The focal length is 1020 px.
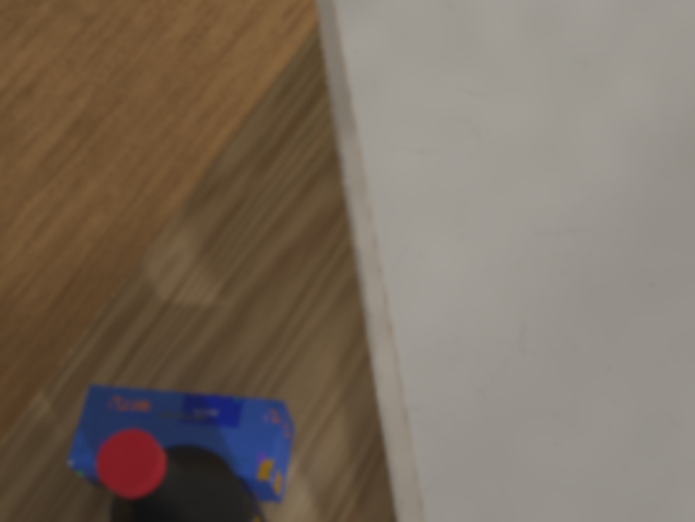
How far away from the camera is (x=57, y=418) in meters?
0.88

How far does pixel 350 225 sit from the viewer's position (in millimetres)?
922

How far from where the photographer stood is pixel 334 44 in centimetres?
64.0

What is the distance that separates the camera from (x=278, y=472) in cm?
80.4

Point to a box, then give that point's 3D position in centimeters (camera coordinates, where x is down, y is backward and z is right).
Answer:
(192,421), at (11.5, -79.0, -11.0)

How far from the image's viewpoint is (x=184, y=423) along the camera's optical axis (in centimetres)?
79.0

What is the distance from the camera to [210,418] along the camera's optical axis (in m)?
0.79
